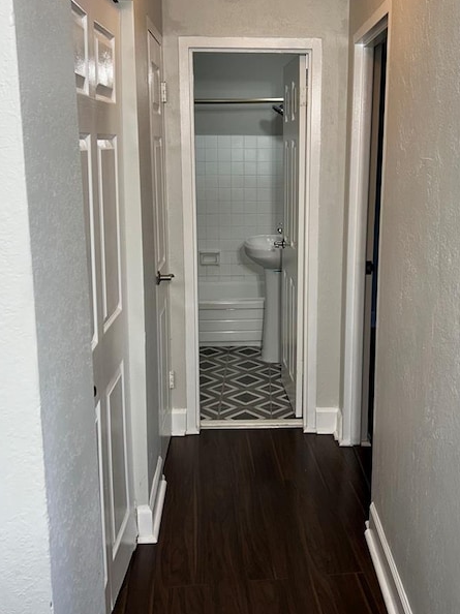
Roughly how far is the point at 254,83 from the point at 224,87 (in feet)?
0.74

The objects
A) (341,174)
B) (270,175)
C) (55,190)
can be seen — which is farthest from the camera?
(270,175)

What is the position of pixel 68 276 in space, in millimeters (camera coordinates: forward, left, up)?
(1169, 310, 60)

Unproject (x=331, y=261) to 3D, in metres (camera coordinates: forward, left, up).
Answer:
(3.04, -0.52, 0.24)

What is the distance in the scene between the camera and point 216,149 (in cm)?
474

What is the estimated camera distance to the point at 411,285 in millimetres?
1761

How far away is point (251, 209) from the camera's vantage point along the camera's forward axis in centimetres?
487

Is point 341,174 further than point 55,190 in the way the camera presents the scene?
Yes

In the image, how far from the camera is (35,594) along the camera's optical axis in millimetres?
1097

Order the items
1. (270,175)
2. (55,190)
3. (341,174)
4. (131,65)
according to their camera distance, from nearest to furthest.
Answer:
(55,190), (131,65), (341,174), (270,175)

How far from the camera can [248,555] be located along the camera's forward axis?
231cm

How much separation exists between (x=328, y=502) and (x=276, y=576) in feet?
1.68

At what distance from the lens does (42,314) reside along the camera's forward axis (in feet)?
3.35

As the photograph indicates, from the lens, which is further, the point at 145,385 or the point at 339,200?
the point at 339,200

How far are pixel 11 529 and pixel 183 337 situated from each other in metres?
2.08

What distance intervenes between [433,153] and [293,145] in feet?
5.85

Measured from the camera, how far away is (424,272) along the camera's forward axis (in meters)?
1.62

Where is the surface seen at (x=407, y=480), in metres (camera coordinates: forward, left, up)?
(1.84, -0.55, -0.53)

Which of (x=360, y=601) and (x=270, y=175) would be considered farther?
(x=270, y=175)

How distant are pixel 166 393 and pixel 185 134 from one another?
1.27 m

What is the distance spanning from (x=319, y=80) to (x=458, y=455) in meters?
2.04

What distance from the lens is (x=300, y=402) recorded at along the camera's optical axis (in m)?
3.32

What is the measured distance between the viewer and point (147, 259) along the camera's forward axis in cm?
230
